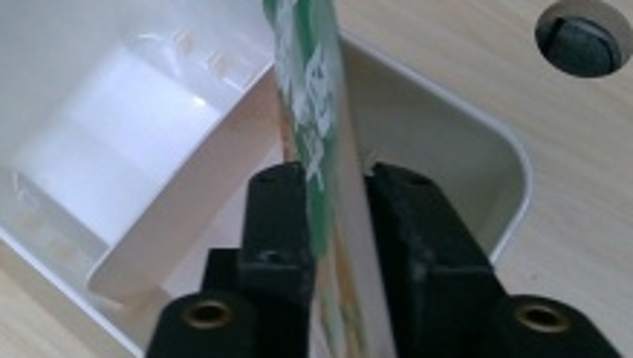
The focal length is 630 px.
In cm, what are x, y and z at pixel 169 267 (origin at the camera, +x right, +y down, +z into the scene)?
(-7.0, 4.2, 29.4)

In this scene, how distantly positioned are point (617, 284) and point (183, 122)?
224 millimetres

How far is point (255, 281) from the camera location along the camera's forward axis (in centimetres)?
7.6

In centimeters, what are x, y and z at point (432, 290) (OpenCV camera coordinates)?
(1.3, 1.3, 7.6)

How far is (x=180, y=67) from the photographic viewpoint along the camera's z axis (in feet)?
1.114

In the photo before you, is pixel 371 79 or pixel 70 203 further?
pixel 70 203

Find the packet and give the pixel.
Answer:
(310,93)

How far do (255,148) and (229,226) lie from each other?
0.041 metres

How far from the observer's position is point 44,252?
0.958 feet

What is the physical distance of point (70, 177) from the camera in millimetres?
324

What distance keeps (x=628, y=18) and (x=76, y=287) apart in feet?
1.011

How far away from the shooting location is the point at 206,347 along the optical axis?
0.213 feet

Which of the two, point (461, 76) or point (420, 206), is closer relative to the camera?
point (420, 206)

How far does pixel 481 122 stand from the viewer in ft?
0.745

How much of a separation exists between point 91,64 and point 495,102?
21.6 cm

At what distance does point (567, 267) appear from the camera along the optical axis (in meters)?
0.299

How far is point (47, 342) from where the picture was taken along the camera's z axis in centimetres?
29.7
